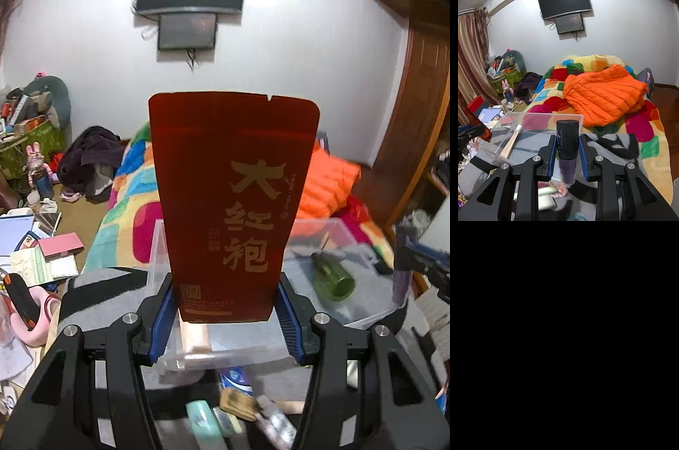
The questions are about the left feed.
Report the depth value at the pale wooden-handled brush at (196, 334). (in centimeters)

20.3 centimeters

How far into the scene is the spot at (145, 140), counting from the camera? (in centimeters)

69.3 centimeters

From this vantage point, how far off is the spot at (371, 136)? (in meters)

1.802 meters

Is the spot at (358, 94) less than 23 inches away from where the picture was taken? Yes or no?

no

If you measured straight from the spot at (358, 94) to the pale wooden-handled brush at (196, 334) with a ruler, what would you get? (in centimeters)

225.0 centimeters

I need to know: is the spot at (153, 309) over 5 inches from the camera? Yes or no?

no

